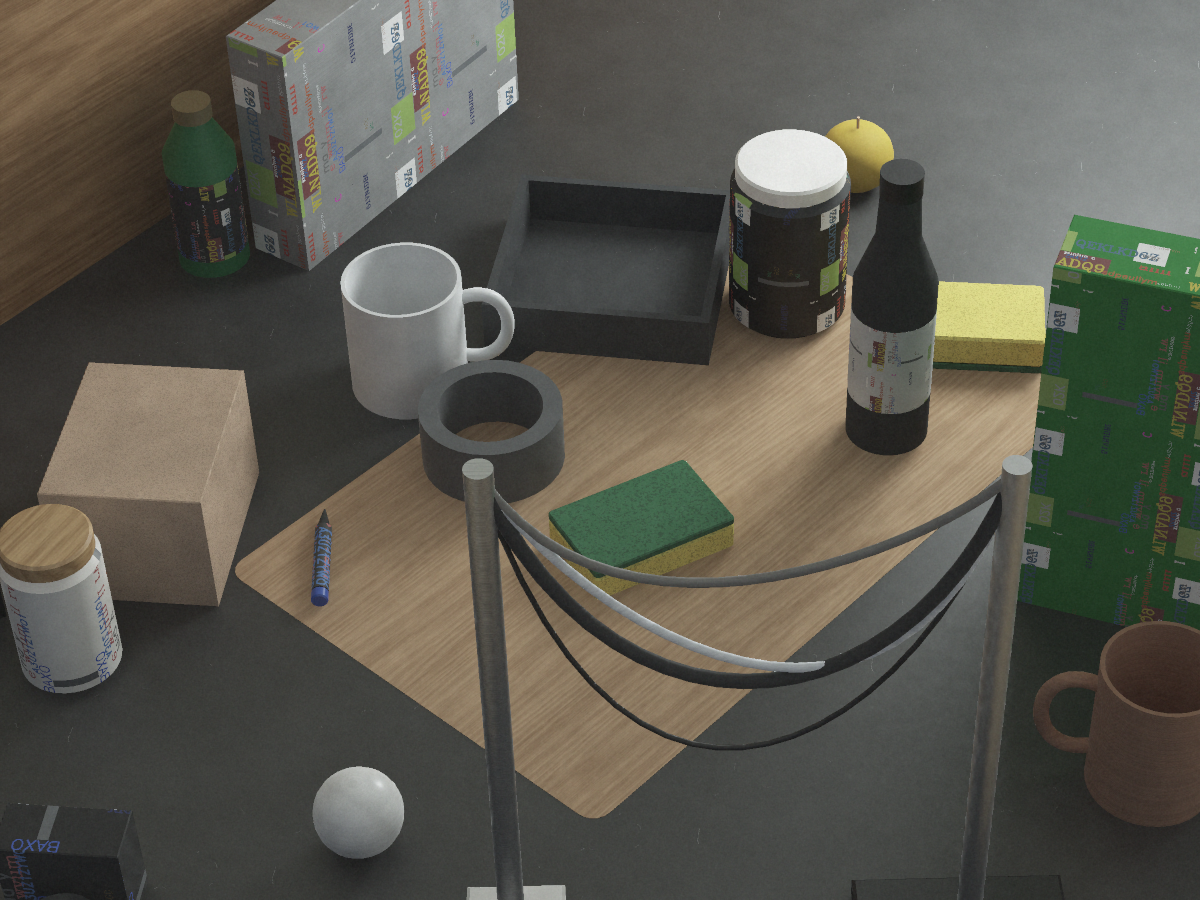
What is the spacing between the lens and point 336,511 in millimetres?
1884

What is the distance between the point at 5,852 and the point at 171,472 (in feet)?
1.010

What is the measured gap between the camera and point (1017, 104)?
2237mm

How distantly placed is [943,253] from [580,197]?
291mm

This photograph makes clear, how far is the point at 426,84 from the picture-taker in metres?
2.132

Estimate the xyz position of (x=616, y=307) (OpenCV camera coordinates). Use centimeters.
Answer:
(1.3, -11.0, 204.3)

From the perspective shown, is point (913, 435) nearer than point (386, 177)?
Yes

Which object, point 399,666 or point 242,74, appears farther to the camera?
point 242,74

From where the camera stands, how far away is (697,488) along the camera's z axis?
6.075ft

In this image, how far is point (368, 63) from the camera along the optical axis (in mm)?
2052

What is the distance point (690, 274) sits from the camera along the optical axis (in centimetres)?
207.1

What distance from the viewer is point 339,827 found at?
63.52 inches

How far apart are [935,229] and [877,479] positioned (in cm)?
30.1

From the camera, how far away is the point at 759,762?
1.699m

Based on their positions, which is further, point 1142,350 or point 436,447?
point 436,447

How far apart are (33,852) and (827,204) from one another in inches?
29.55

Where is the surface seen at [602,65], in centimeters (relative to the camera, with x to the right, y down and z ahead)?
(0.2, -33.4, 229.7)
